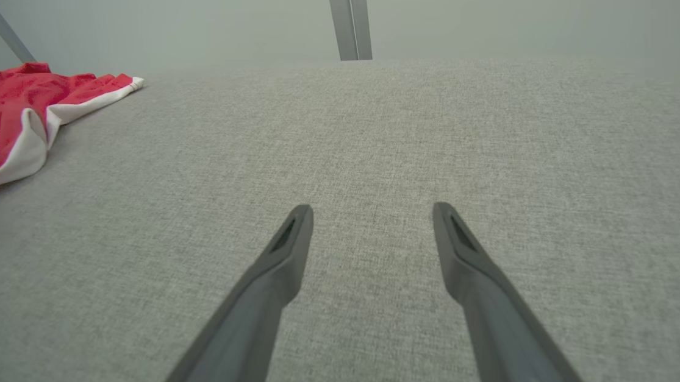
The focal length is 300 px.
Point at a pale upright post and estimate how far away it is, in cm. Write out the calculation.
Location: (348, 12)
Edges: (332, 16), (367, 12)
Span in pixels = √((367 − 332)² + (16 − 12)²) = 35 px
Real span ≈ 7.1 cm
Depth = focal length × real span ÷ span in pixels = 300 × 7.1 ÷ 35 = 60.9 cm
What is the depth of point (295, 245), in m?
0.086
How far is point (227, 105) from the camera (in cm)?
26.5
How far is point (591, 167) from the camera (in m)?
0.156
